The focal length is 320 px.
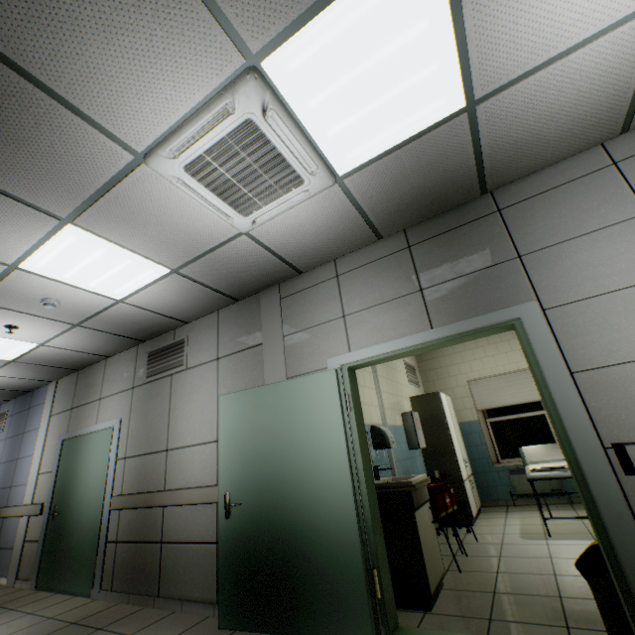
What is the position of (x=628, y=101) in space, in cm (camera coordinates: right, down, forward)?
(217, -150, 221)

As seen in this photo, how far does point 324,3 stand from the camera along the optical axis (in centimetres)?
155

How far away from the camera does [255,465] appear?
3115mm

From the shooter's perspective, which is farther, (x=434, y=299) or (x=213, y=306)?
(x=213, y=306)

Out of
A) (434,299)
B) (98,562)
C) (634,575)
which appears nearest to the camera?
(634,575)

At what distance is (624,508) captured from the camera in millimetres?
1889

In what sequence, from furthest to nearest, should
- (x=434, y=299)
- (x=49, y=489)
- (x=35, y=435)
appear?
(x=35, y=435) → (x=49, y=489) → (x=434, y=299)

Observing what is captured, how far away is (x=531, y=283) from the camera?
8.23ft

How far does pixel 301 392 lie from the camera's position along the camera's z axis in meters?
3.15

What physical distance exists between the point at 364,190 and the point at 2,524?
8.44m

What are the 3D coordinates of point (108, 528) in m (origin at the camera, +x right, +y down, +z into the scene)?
(-2.81, 2.83, 4.27)

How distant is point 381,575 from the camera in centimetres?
247

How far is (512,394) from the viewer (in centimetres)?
652

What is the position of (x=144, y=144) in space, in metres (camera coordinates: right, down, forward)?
(-1.13, -1.13, 2.08)

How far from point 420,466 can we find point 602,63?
5.39 m

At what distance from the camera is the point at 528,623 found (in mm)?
2326

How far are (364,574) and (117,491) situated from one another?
3.72 meters

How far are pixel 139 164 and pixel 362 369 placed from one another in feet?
11.4

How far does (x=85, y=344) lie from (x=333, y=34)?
17.2ft

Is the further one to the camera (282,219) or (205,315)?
(205,315)

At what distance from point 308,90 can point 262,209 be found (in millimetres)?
977

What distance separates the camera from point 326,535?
2.63 meters
